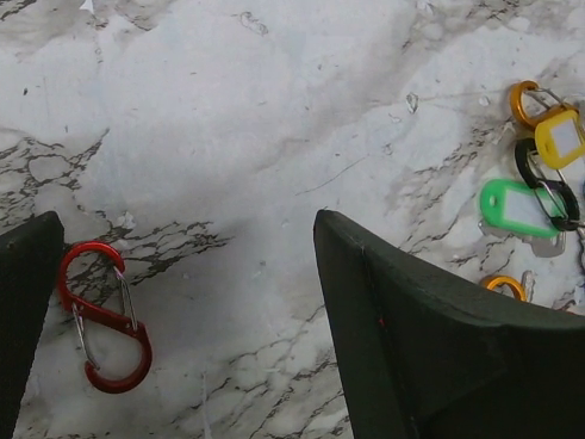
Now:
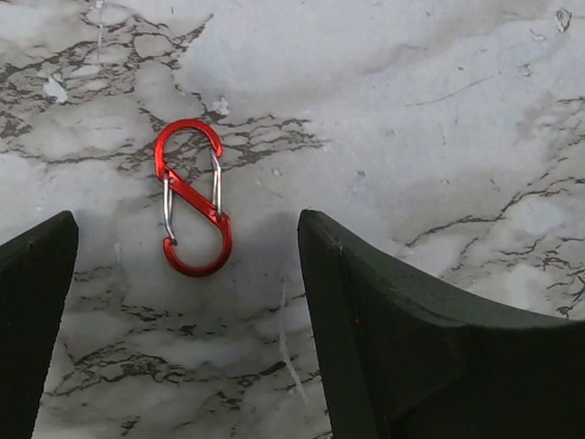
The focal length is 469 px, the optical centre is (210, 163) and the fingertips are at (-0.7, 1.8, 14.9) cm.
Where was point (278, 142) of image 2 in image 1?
[184, 247]
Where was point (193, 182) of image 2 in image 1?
[106, 301]
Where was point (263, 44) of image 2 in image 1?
[162, 153]
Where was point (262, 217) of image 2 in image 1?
[177, 321]
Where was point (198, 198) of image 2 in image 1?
[111, 316]
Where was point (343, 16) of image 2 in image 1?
[233, 117]
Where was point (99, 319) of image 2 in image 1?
out of view
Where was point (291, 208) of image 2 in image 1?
[203, 307]
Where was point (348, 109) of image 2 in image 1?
[246, 205]
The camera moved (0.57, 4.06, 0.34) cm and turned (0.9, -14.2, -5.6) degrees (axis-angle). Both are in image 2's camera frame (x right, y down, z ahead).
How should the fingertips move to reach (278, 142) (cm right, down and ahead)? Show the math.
Same point in image 1: (184, 247)
Lens distortion: small
With the camera's turn undone = (184, 247) rotated by (-0.9, 14.2, 5.6) degrees = (293, 259)
Disparity in y = 259 − 142 = 117 px
Pixels from centre = 259 − 163 = 96 px
Depth = (focal length × move down − pixels from centre × move ahead) / disparity = (469 × 4.06 − 96 × 0.34) / 117 = (1904.14 − 32.64) / 117 = 1871.5 / 117 = 16.0 cm
Right of the camera = (x − centre x) × depth / focal length = (278 − 210) × 16.0 / 469 = 2.3 cm
Down from the camera = (y − centre y) × depth / focal length = (142 − 163) × 16.0 / 469 = -0.7 cm
From the fingertips = (right, down, depth) − fingertips = (2.3, -0.7, 16.0) − (-0.7, 1.8, 14.9) = (3.0, -2.5, 1.1) cm
If I closed now, would that point be between the fingertips? no
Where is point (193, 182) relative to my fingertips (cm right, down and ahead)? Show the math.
Same point in image 1: (106, 301)
Lens distortion: small
With the camera's turn undone = (106, 301) rotated by (-0.9, 14.2, 5.6) degrees = (211, 300)
Disparity in y = 300 − 182 = 118 px
Pixels from centre = 300 − 163 = 137 px
Depth = (focal length × move down − pixels from centre × move ahead) / disparity = (469 × 4.06 − 137 × 0.34) / 118 = (1904.14 − 46.58) / 118 = 1857.56 / 118 = 15.7 cm
Right of the camera = (x − centre x) × depth / focal length = (193 − 210) × 15.7 / 469 = -0.6 cm
Down from the camera = (y − centre y) × depth / focal length = (182 − 163) × 15.7 / 469 = 0.6 cm
From the fingertips = (right, down, depth) − fingertips = (-0.6, 0.6, 15.7) − (-0.7, 1.8, 14.9) = (0.1, -1.2, 0.8) cm
If I closed now, would that point be between the fingertips? maybe
